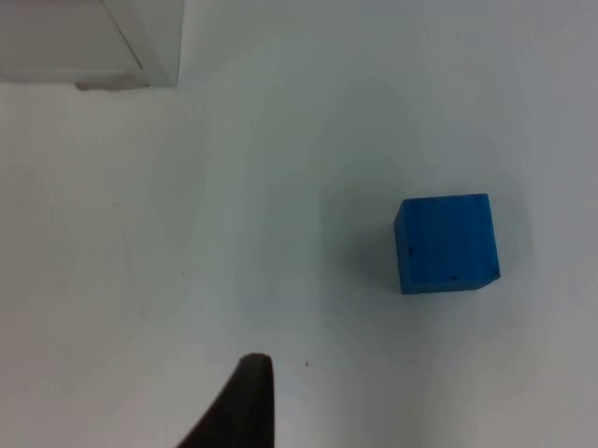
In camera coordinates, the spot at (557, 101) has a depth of 39 cm.
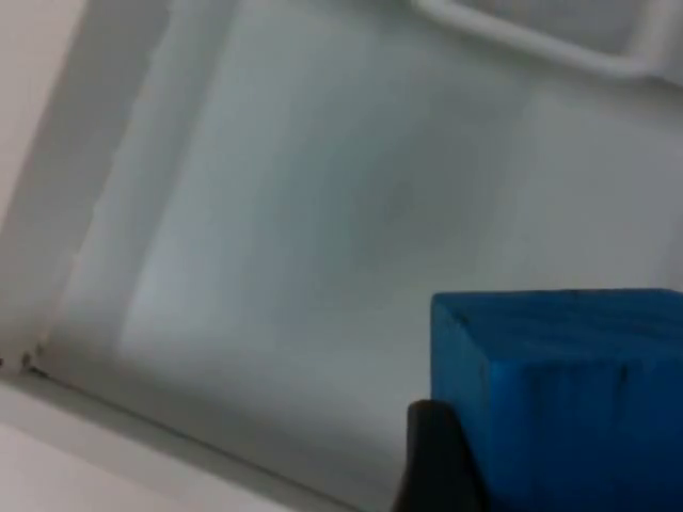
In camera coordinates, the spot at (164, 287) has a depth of 30 cm.
